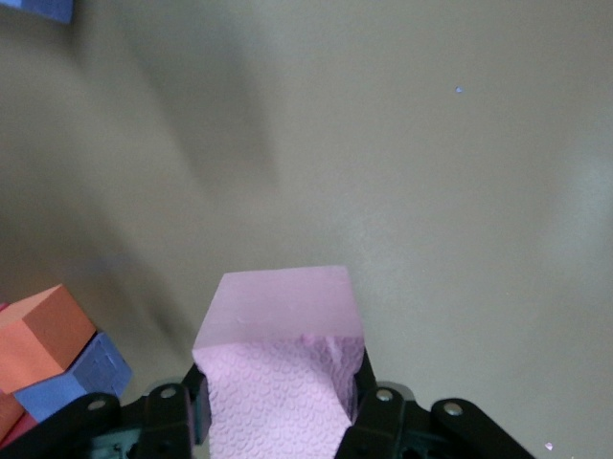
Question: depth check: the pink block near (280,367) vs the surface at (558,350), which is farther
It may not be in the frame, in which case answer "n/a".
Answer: the surface at (558,350)

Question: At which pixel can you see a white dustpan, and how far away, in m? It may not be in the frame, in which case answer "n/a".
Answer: n/a

